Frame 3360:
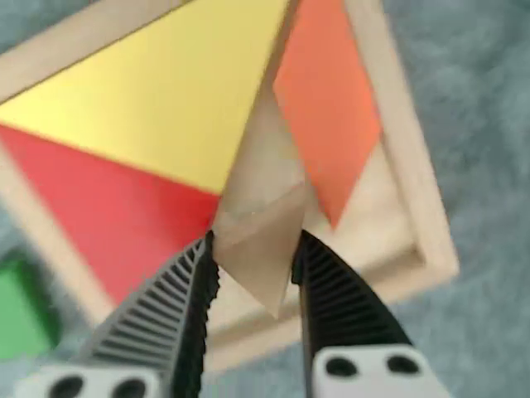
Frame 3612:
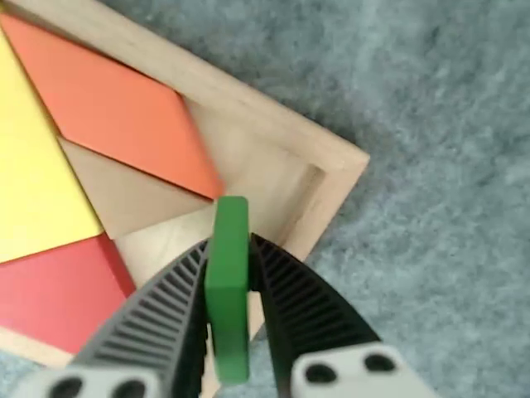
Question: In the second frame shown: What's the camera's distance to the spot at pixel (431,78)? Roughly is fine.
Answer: approximately 0.11 m

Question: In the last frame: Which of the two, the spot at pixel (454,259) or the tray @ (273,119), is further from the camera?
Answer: the spot at pixel (454,259)

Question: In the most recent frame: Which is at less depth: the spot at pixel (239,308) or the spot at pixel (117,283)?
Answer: the spot at pixel (239,308)

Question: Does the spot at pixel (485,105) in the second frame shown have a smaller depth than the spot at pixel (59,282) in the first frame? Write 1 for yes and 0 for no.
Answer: 1

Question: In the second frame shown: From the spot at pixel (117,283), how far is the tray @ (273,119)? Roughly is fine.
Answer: approximately 0.08 m

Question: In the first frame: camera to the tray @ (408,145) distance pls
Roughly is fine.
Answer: approximately 0.12 m

